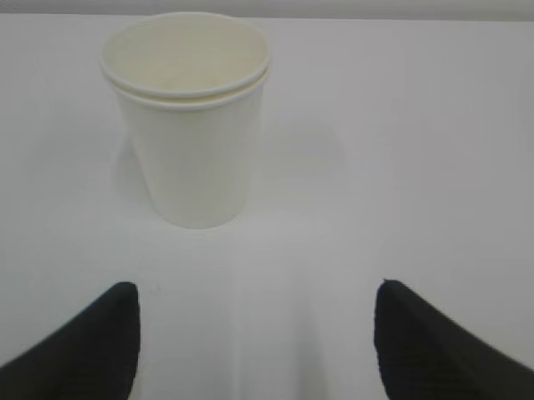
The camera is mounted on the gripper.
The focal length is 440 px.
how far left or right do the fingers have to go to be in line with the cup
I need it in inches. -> Left: 1.3 inches.
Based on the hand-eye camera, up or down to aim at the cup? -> Up.
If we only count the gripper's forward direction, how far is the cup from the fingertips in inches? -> About 4.9 inches.
